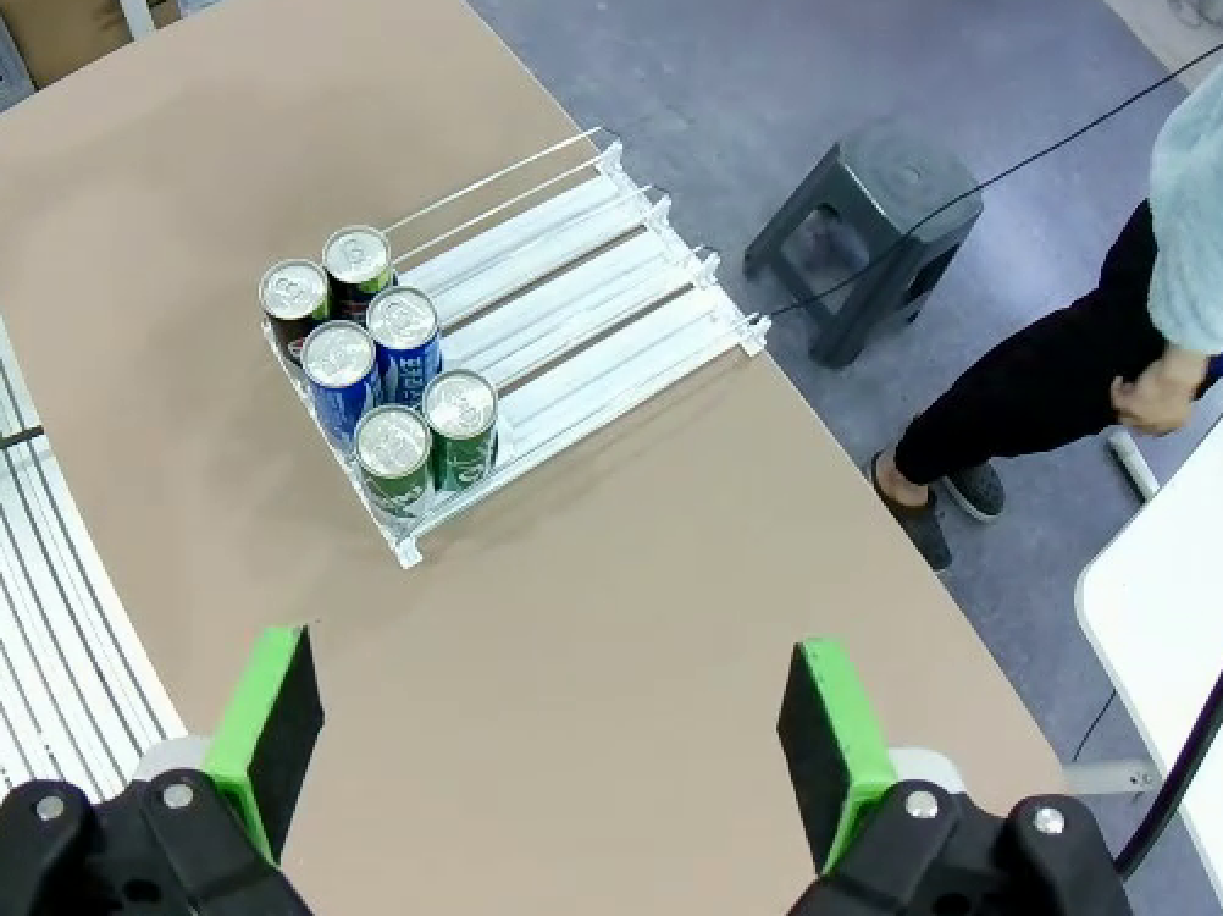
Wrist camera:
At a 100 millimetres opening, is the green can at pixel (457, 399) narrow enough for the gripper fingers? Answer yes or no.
yes
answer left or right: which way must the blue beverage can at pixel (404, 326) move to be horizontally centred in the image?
right
